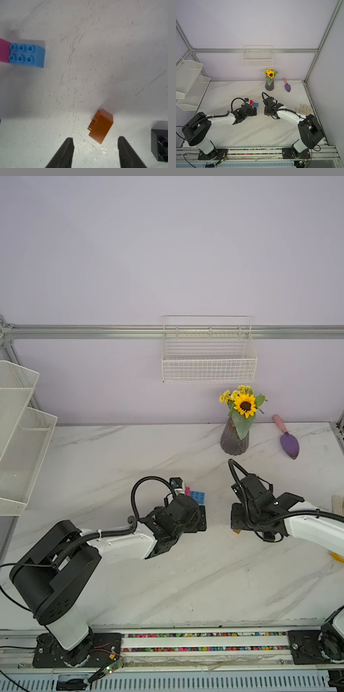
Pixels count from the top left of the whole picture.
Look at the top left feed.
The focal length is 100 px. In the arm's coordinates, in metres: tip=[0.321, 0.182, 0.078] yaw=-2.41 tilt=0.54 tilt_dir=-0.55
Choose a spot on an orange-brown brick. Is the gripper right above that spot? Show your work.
Orange-brown brick: at (100, 126)
Going straight down, the gripper lands at: (99, 130)
Offset right in the image ≈ 0.003 m
Offset up in the image ≈ 0.006 m
Image right, in the arm's axes = (cos(yaw), sin(yaw)) = (cos(-2.41), sin(-2.41)) = (-0.744, -0.668)
Image up, in the arm's axes = (-sin(yaw), cos(yaw)) = (0.668, -0.744)
Move = offset right * image right + offset up * image up = 0.003 * (-0.744, -0.668) + 0.006 * (0.668, -0.744) = (0.002, -0.006) m
New position = tip + move = (0.321, 0.182) + (0.002, -0.006) = (0.323, 0.176) m
Distance to move = sqrt(0.002^2 + (-0.006)^2) = 0.006 m
Lined up (within 0.02 m)? 0.006 < 0.02, so yes
